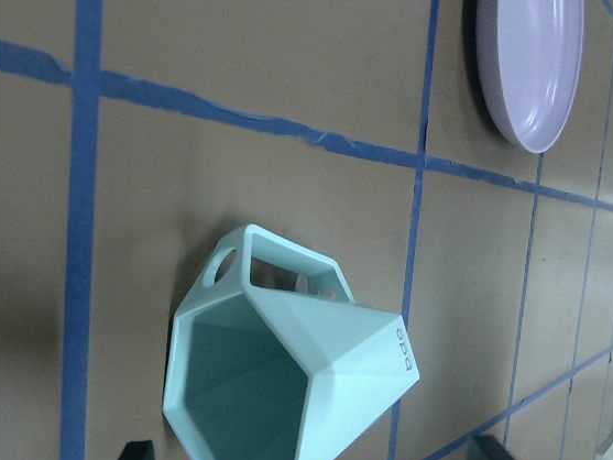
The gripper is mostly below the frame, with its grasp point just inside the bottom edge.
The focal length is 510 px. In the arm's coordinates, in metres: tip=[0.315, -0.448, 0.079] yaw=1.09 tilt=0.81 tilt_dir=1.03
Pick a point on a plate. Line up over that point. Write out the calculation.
Plate: pixel (527, 39)
Going straight down, the gripper lands at: (153, 381)
Gap right in the picture ≈ 0.391 m
Gap up in the picture ≈ 0.207 m
Picture right, in the arm's axes = (cos(yaw), sin(yaw)) = (cos(1.09), sin(1.09)) = (0.462, 0.887)
Picture up, in the arm's axes = (-sin(yaw), cos(yaw)) = (-0.887, 0.462)
Move = gap right · picture right + gap up · picture up = 0.391 · (0.462, 0.887) + 0.207 · (-0.887, 0.462) = (-0.003, 0.442) m
Target = tip + move = (0.315, -0.448) + (-0.003, 0.442) = (0.312, -0.006) m
Length of the move = √((-0.003)² + 0.442²) = 0.442 m
Lined up already (within 0.02 m)? 0.442 ≥ 0.02, so no
